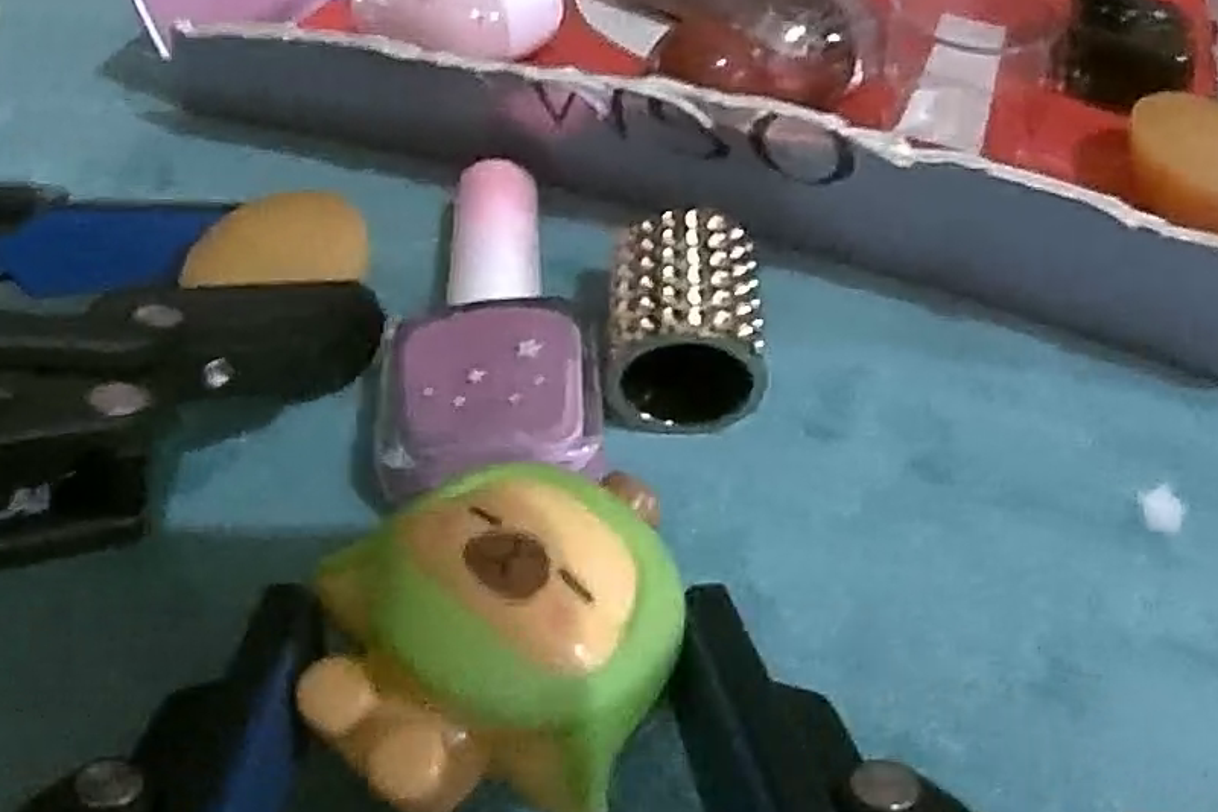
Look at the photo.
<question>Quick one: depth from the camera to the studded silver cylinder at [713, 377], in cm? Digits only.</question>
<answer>15.3</answer>
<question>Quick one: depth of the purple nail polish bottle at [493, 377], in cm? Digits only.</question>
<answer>14.3</answer>
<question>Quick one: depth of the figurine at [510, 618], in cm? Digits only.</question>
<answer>10.0</answer>
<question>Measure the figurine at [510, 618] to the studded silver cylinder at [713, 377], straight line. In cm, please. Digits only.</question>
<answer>6.8</answer>
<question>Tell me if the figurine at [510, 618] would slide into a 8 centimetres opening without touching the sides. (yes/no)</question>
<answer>Yes</answer>
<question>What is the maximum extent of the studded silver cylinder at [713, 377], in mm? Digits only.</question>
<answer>37</answer>
